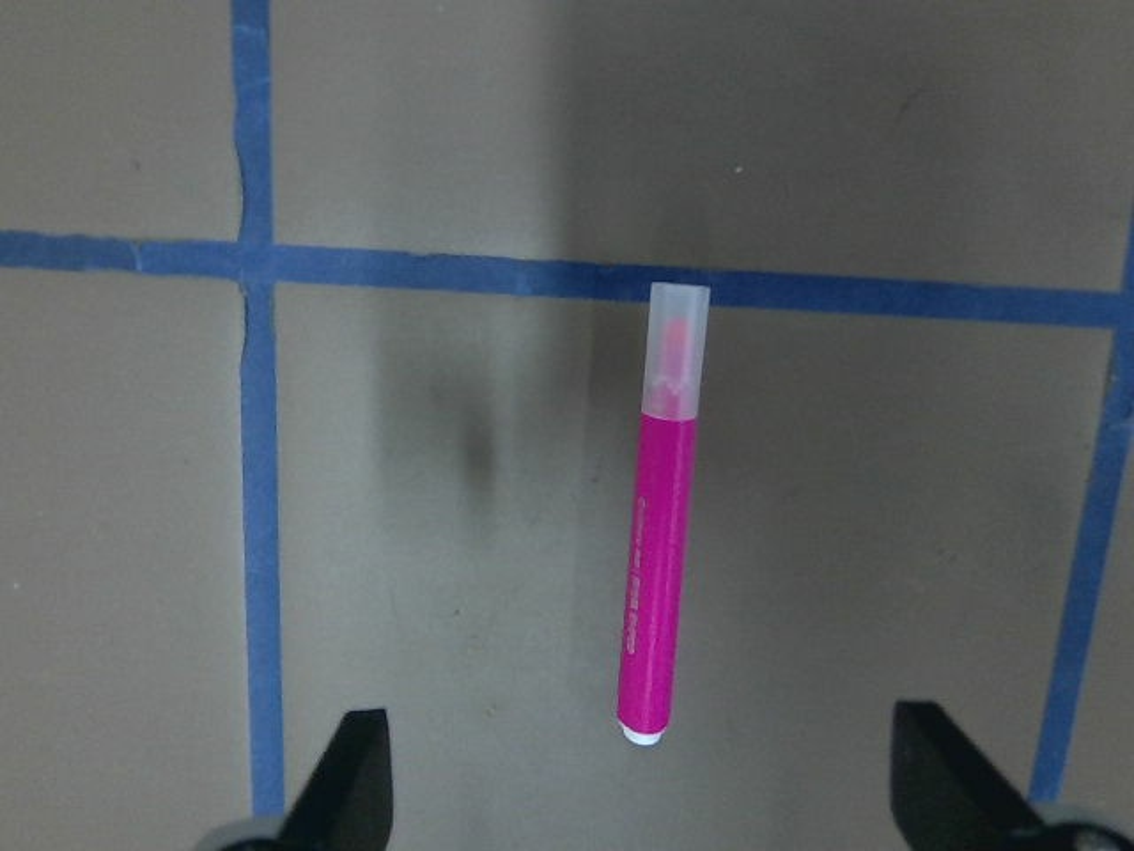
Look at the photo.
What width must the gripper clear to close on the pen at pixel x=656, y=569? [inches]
0.6 in
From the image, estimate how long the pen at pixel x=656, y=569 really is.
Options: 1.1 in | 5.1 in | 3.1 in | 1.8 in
5.1 in
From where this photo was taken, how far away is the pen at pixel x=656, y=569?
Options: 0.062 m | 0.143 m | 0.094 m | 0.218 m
0.218 m
